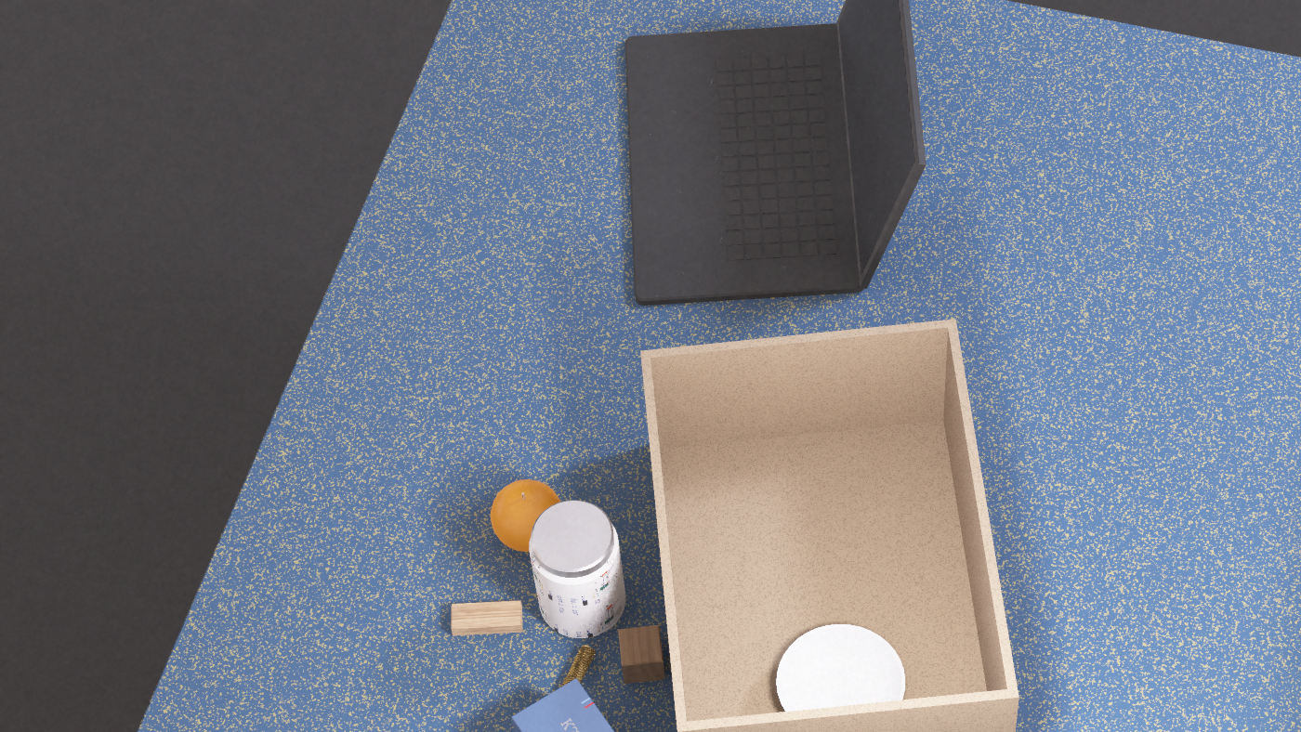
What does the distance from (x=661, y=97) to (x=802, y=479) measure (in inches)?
19.43

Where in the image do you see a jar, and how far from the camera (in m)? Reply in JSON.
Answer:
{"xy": [577, 568], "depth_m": 2.753}

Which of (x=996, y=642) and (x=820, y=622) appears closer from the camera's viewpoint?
(x=996, y=642)

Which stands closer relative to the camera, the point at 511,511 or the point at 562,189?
the point at 511,511

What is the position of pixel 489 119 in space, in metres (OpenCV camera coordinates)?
(-0.173, -0.264, 3.208)

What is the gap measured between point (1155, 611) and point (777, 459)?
398 mm

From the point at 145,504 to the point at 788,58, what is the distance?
1193 mm

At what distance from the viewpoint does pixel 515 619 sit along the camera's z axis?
2.861 metres

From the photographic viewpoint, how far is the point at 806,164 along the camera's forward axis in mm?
3135

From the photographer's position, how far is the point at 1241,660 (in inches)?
110.62

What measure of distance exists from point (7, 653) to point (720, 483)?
1269 millimetres

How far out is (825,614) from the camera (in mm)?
2858

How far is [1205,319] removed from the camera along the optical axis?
3018 mm

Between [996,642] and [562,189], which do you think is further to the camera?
[562,189]

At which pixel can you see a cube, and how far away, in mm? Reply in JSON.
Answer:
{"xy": [641, 654], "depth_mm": 2806}

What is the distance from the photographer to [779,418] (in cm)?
293.9

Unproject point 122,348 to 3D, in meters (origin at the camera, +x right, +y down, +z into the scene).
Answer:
(-0.716, -0.023, 4.059)

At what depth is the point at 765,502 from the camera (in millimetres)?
2929

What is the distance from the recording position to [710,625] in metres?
2.859
